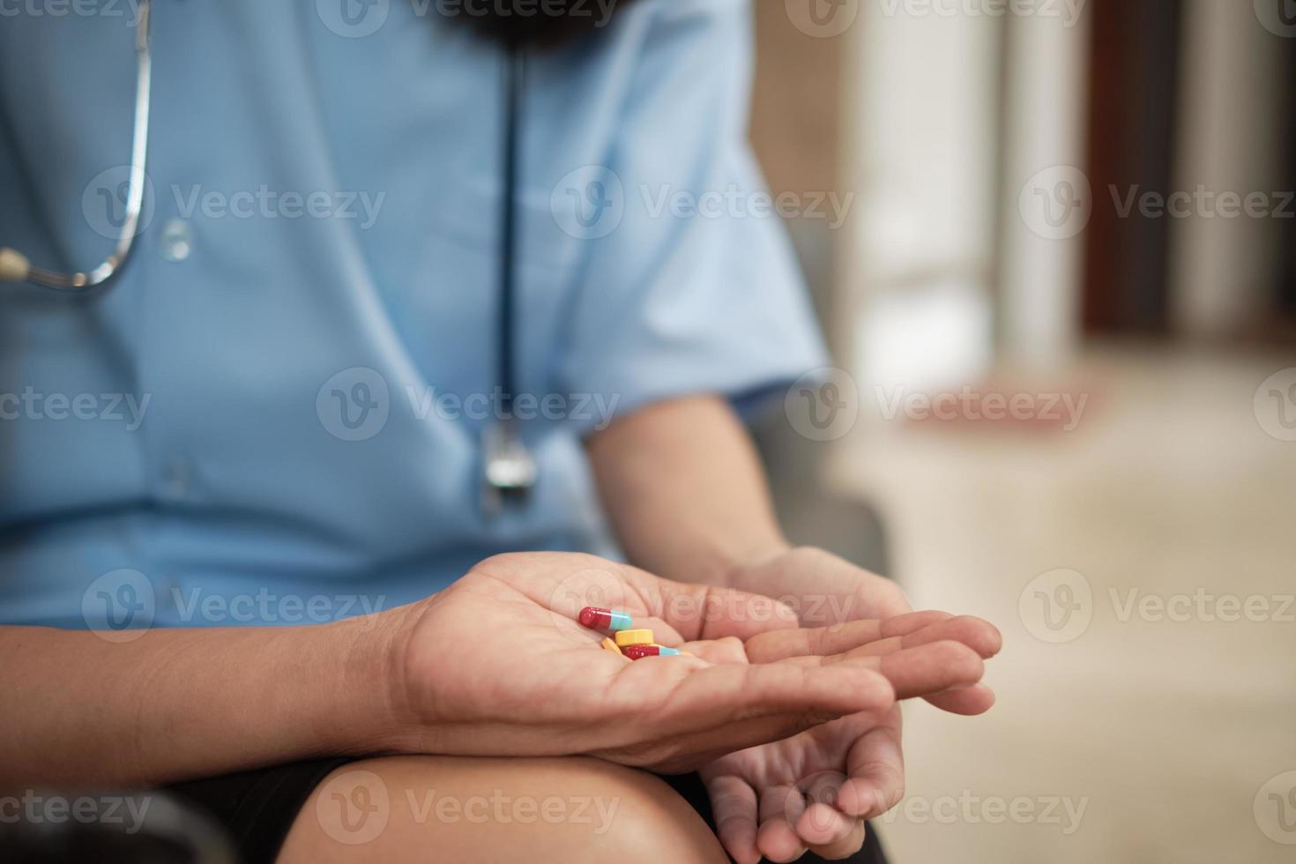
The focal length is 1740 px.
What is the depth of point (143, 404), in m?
0.581
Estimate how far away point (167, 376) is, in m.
0.582
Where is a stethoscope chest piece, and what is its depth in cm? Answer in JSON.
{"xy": [506, 468], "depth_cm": 61.6}
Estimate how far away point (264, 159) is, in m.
0.596
